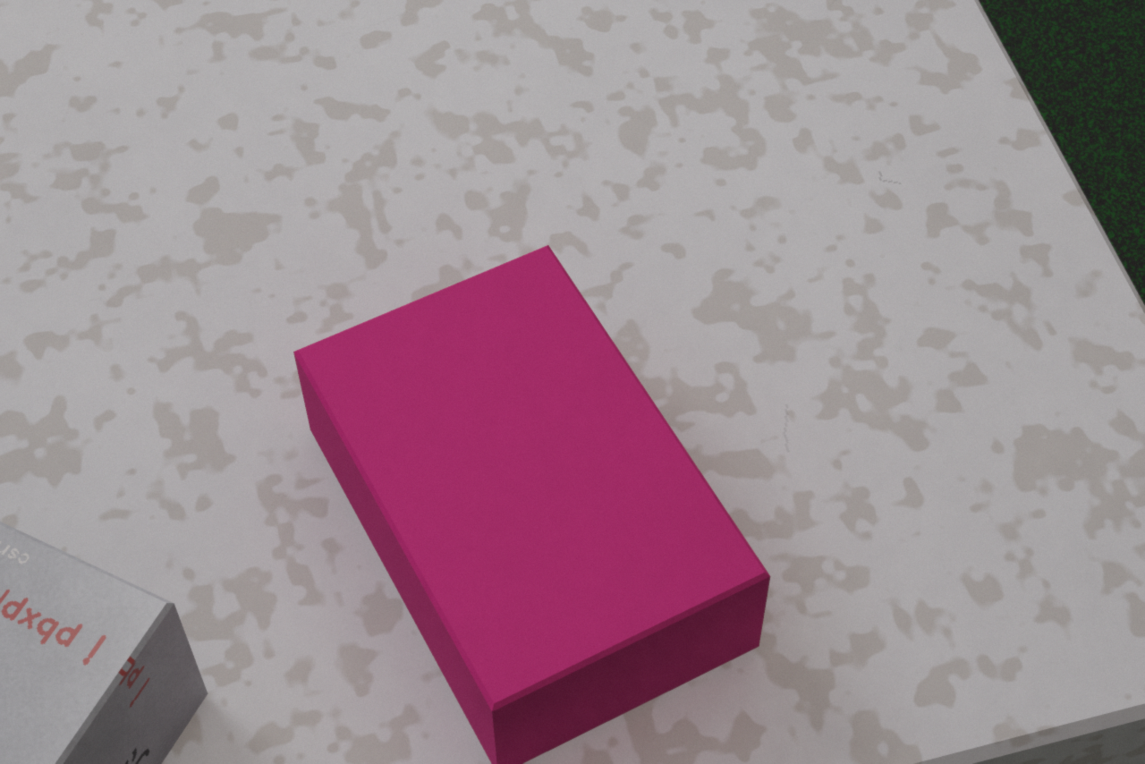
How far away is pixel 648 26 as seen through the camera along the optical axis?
44.1 cm

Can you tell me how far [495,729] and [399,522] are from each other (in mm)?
40

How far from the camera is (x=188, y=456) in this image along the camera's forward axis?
376 millimetres

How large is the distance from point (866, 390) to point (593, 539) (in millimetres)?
79

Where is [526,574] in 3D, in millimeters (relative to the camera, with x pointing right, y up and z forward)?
(-8, -33, 329)

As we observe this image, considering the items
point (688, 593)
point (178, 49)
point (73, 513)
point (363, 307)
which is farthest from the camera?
point (178, 49)

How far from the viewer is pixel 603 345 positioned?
356mm

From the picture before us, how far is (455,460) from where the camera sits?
34.2cm

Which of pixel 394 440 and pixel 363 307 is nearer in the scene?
pixel 394 440

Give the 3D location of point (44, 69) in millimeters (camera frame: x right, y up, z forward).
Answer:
(-119, 70, 434)

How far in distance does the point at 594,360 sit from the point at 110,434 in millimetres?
99

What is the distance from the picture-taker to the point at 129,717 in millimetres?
319

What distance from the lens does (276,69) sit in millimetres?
434

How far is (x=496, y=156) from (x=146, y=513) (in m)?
0.111

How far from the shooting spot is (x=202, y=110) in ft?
1.400

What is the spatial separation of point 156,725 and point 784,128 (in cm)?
18.9

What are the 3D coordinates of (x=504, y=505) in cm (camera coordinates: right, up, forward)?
(-1.2, -2.1, 33.6)

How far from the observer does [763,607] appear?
1.109 feet

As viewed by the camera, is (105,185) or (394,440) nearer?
(394,440)

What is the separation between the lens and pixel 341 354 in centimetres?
35.5

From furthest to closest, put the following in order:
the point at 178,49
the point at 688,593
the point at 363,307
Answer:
the point at 178,49
the point at 363,307
the point at 688,593

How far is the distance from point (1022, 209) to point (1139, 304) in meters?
0.032
